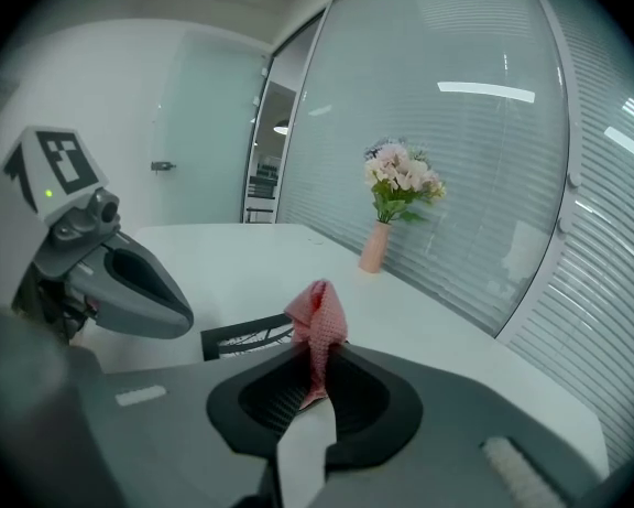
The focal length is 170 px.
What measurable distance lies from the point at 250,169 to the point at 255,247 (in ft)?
5.15

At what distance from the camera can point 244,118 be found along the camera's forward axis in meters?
1.32

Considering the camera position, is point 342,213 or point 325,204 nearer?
point 342,213

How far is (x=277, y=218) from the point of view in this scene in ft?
3.26

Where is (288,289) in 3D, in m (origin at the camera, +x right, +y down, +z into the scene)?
(-0.049, 0.061, 0.281)

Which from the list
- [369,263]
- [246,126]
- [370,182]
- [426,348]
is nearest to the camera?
[426,348]

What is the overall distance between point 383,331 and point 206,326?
24.4 cm

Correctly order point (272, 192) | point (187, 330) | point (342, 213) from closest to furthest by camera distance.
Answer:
point (187, 330)
point (342, 213)
point (272, 192)

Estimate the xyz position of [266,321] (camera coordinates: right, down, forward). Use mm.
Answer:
(-61, 82, 190)

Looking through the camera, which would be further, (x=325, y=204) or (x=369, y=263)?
(x=325, y=204)

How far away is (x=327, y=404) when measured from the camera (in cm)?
12.0

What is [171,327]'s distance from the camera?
97 mm

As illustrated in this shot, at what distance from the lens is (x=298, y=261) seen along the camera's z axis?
1.265 feet

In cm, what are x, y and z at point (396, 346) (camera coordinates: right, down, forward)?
(11.3, 13.0, 20.2)

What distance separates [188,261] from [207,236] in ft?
0.49

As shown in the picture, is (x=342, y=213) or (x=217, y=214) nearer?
(x=342, y=213)

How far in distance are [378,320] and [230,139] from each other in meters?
1.89

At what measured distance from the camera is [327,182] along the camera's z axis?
64.4cm

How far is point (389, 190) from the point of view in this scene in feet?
0.97

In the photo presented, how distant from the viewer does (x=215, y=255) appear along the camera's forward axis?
0.33 m

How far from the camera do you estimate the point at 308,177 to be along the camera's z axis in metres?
0.74

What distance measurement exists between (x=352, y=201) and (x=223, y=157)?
152.6 cm

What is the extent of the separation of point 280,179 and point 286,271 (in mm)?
781
